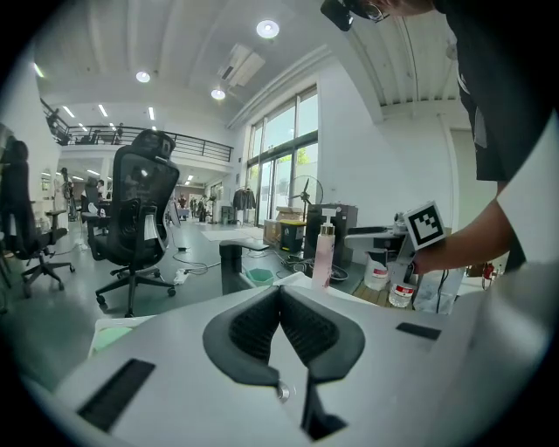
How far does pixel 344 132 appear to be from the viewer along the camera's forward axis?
2247mm

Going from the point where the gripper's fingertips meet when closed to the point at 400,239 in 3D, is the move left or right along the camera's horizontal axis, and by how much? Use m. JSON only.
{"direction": "right", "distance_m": 0.205}

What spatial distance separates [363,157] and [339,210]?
1.35m

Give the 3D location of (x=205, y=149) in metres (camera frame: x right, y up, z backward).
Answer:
(-3.623, 3.562, -5.445)

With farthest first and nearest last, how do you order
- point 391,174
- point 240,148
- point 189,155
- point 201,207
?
point 201,207
point 240,148
point 189,155
point 391,174

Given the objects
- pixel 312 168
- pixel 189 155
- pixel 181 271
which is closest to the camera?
pixel 181 271

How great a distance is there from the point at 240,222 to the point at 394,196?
563.4 cm

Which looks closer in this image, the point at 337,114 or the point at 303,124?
the point at 337,114

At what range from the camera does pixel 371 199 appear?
2.01m

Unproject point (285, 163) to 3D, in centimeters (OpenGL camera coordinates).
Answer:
(15.7, 192.7, -407.4)

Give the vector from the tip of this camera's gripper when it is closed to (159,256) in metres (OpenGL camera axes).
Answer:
(-0.892, -0.192, -0.643)

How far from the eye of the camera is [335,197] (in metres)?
2.50

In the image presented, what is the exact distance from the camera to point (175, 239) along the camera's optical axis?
244.8 centimetres

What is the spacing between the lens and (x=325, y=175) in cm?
264.4

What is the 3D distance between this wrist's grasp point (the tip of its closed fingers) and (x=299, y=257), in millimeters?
2185

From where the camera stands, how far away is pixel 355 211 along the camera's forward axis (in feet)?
5.94

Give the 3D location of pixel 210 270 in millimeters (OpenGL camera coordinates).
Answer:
(-833, -570, -1432)

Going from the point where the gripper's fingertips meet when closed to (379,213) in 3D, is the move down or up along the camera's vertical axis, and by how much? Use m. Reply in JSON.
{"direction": "up", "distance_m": 0.212}

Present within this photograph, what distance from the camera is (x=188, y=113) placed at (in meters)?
4.32

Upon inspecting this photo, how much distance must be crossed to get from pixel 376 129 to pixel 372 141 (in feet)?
0.86

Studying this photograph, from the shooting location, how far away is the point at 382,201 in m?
1.88

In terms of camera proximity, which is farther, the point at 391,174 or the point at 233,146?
the point at 233,146

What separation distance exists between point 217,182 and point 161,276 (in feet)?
24.96

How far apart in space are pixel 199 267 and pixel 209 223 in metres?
4.49

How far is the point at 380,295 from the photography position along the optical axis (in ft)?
3.94

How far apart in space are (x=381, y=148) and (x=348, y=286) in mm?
2300
